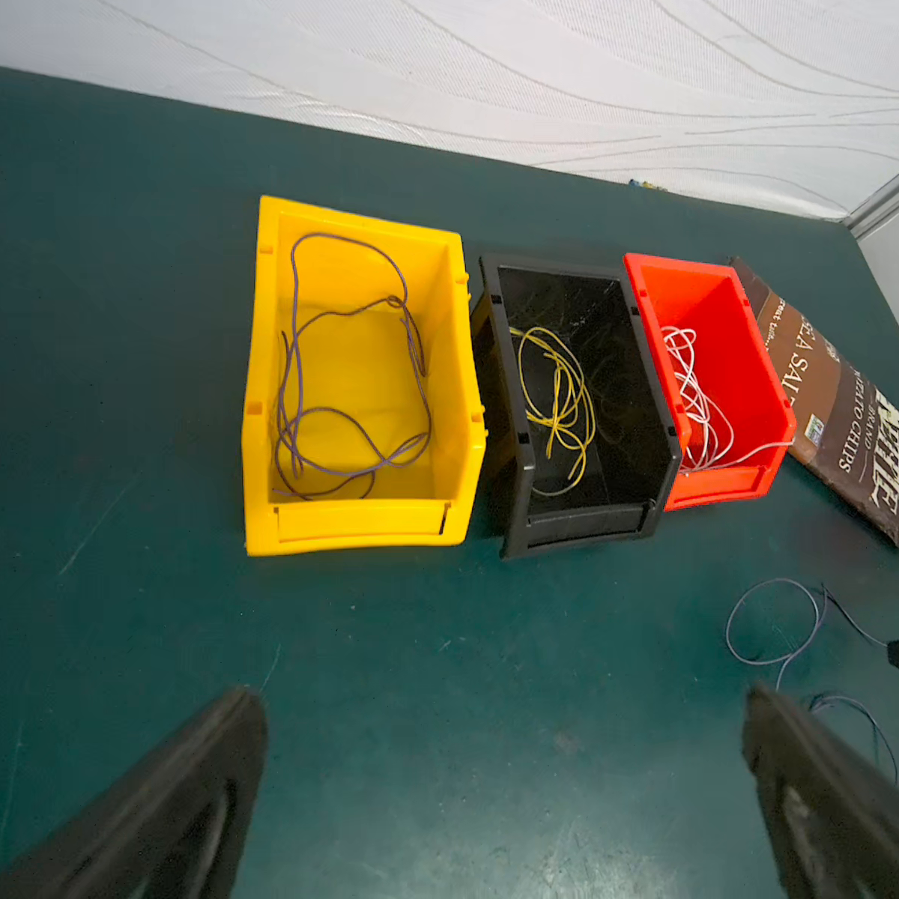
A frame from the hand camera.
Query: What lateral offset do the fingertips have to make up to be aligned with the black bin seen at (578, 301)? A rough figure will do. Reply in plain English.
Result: 6 cm to the right to line up with the black bin seen at (578, 301).
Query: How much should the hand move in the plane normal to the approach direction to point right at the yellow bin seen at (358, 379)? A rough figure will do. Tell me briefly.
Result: Move 10 cm to the left and 4 cm down.
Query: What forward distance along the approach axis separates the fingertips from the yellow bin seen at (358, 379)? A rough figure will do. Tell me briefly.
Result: Roughly 26 cm ahead of the tips.
